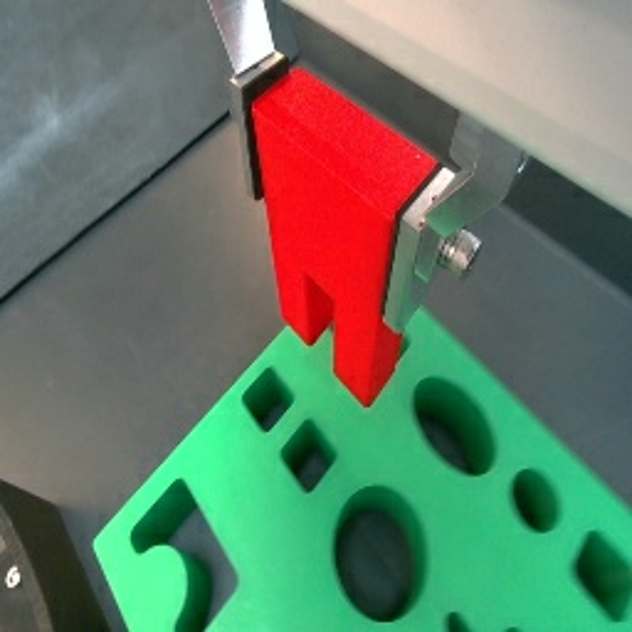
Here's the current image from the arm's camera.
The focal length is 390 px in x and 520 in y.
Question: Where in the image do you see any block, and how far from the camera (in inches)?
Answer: [334, 235], 5.2 inches

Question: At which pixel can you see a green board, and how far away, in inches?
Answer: [248, 470], 9.1 inches

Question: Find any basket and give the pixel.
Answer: can't see any basket

